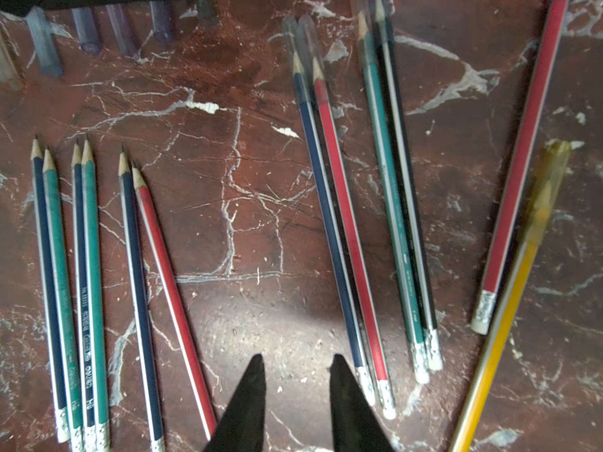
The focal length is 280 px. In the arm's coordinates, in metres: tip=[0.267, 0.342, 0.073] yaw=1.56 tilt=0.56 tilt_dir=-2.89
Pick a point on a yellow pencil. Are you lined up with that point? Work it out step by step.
Yellow pencil: pixel (504, 310)
Going straight down, the gripper lands at: (314, 318)
Offset right in the picture ≈ 0.092 m
Offset up in the picture ≈ 0.010 m
Picture right, in the arm's axes = (cos(yaw), sin(yaw)) = (cos(1.56), sin(1.56)) = (0.011, 1.000)
Picture up, in the arm's axes = (-sin(yaw), cos(yaw)) = (-1.000, 0.011)
Move = offset right × picture right + offset up × picture up = 0.092 × (0.011, 1.000) + 0.010 × (-1.000, 0.011) = (-0.009, 0.092) m
Goal = tip + move = (0.267, 0.342) + (-0.009, 0.092) = (0.258, 0.434) m
Distance to move = √((-0.009)² + 0.092²) = 0.092 m
Lined up (within 0.02 m)? 0.092 ≥ 0.02, so no
